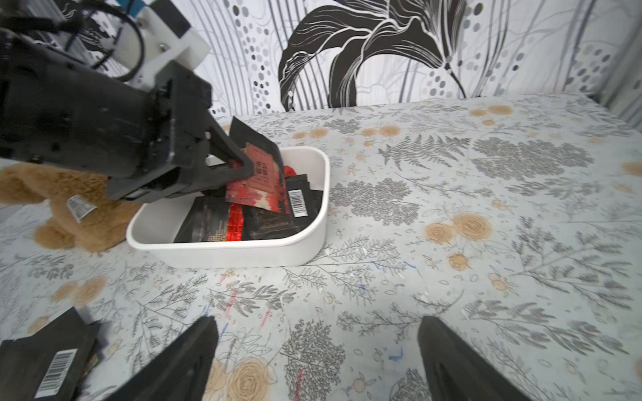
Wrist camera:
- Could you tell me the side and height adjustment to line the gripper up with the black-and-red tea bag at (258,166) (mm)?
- left by 67 millimeters and up by 9 millimeters
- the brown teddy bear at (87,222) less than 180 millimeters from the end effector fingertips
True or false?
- false
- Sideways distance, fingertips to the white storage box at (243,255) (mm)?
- left by 82 millimeters
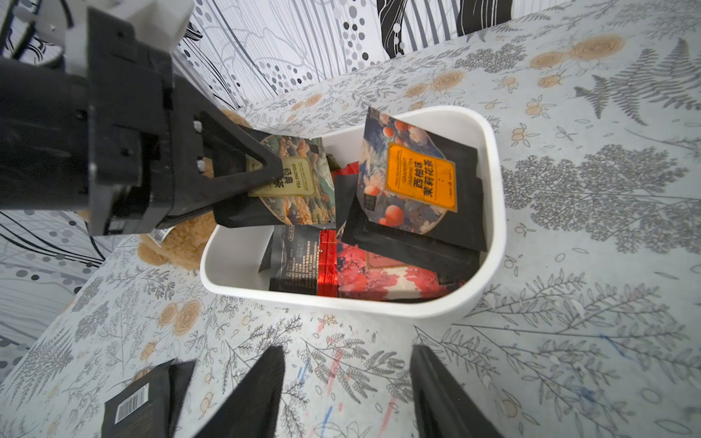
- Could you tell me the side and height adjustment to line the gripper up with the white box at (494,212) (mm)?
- right by 77 millimeters and up by 32 millimeters
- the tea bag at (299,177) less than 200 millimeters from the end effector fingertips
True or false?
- true
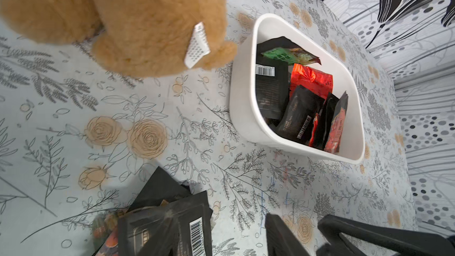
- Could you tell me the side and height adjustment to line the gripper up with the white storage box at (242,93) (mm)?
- right by 28 millimeters and up by 21 millimeters
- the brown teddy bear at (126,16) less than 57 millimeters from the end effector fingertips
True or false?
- false
